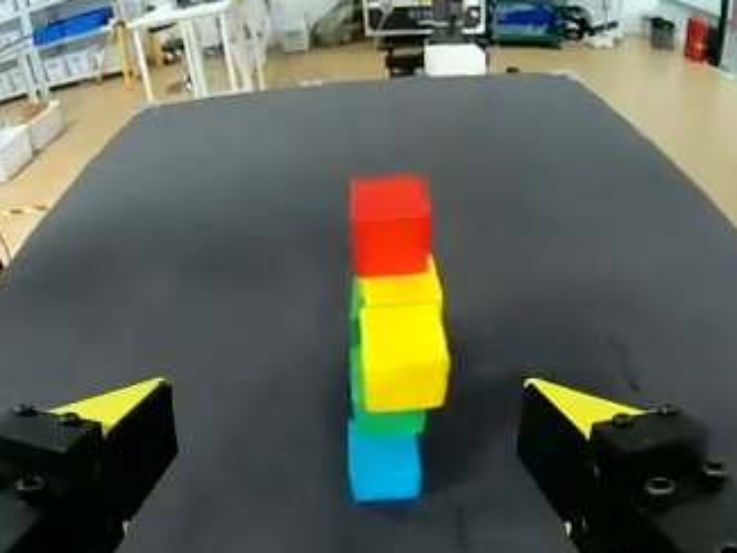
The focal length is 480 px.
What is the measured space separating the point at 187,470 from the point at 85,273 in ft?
0.71

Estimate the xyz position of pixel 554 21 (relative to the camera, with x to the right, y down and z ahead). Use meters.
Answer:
(1.618, -2.144, 3.470)

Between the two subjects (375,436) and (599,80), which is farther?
(599,80)

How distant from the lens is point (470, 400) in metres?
0.25

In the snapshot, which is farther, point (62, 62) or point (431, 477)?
point (62, 62)

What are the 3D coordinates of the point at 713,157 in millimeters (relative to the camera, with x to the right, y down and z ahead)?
(1756, -545, 1922)

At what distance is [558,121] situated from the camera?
0.52m

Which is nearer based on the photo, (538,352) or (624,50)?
(538,352)

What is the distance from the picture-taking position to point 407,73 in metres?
2.75

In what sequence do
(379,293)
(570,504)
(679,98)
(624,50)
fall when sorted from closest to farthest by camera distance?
1. (570,504)
2. (379,293)
3. (679,98)
4. (624,50)

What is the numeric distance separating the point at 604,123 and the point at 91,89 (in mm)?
4223

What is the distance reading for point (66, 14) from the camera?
10.853 feet

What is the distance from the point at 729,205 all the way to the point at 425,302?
2.11m

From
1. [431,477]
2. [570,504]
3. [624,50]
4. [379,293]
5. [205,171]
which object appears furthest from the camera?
[624,50]

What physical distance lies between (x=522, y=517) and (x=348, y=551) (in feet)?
0.27

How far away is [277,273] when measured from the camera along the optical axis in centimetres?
34.5

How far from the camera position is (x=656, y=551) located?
0.05m

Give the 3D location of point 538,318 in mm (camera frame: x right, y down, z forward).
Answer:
(108, 29, 293)

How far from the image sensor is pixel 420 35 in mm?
3314

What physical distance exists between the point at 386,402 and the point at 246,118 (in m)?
0.49

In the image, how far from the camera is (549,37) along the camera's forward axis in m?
3.47

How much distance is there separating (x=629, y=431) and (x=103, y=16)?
4.61 meters

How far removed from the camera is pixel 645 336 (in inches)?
10.61
